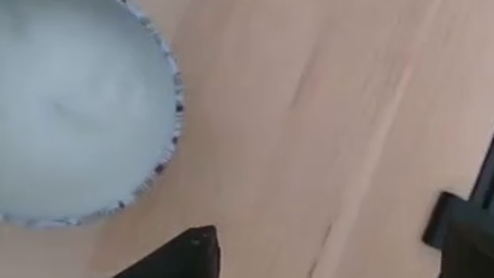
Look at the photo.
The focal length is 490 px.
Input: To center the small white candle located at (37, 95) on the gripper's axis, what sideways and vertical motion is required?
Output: 2.8 in left, 1.2 in up
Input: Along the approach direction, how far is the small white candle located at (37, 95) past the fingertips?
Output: around 0.7 in
